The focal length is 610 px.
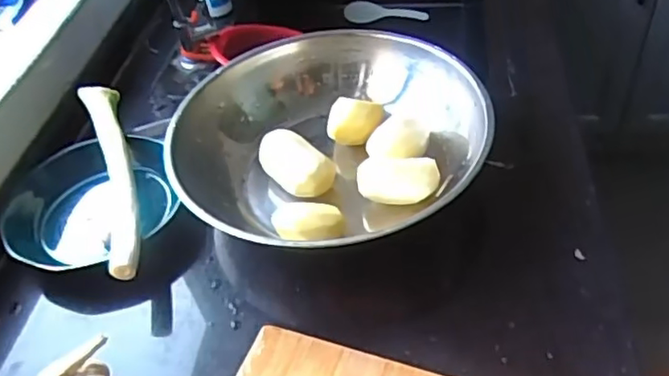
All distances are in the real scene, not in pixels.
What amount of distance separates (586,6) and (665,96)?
0.31 m

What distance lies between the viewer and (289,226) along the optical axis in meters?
0.55

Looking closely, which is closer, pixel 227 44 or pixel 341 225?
pixel 341 225

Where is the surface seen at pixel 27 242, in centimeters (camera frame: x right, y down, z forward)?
(-27.3, 4.9, 58.1)

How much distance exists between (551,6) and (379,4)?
15.16 inches

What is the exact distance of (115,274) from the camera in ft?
1.74

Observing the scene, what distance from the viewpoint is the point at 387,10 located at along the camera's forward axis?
4.000 feet

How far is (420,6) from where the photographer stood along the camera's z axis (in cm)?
123.1

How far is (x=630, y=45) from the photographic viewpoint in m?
1.31

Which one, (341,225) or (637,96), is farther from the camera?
(637,96)

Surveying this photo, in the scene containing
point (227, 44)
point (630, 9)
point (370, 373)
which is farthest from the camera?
point (630, 9)

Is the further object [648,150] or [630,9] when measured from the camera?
[648,150]

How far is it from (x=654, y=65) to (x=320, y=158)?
3.545 feet

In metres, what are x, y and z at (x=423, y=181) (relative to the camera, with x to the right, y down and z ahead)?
(0.087, -0.006, 0.579)

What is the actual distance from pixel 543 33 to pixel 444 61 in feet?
2.52

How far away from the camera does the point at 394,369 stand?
0.46 meters

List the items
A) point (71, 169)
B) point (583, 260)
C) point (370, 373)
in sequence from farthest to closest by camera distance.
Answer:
point (71, 169) → point (583, 260) → point (370, 373)

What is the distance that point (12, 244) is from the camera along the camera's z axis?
1.879ft

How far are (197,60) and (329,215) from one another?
1.180 feet

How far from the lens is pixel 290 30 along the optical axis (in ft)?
2.88

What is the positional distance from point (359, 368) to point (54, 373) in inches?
8.99

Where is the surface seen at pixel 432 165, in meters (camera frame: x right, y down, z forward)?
(0.096, -0.021, 0.581)

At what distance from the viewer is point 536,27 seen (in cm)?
129.5
